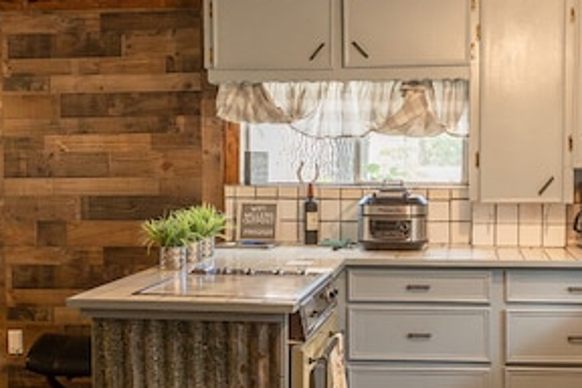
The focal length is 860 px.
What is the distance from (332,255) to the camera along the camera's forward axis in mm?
4032

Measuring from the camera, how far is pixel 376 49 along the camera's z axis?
13.8ft

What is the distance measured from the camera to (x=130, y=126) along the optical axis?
4710 millimetres

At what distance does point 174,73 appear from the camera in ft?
15.3

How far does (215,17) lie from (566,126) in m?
1.82

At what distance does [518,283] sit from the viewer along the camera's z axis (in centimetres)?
385

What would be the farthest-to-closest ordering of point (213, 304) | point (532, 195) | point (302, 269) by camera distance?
point (532, 195) > point (302, 269) > point (213, 304)

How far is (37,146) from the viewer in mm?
4814

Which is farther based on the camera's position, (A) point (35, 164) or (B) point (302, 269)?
(A) point (35, 164)

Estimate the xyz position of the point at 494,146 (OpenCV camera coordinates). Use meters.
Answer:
(1.00, -0.23, 4.16)

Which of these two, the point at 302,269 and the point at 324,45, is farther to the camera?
the point at 324,45

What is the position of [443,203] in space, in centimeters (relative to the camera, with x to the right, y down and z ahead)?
(81, 5, 449)

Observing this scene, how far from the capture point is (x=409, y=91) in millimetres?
4346

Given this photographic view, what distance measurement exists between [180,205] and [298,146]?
0.71 metres

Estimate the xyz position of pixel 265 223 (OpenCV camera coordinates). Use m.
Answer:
(-0.13, 0.16, 4.62)

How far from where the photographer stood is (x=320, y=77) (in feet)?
14.0

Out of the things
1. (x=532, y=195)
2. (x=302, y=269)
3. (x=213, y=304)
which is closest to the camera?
(x=213, y=304)

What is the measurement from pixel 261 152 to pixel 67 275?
4.14 feet

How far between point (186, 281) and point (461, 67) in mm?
1844

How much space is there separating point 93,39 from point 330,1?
1339 mm

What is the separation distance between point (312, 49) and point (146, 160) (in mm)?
1117

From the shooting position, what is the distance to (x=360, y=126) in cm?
446

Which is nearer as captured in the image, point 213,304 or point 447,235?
point 213,304
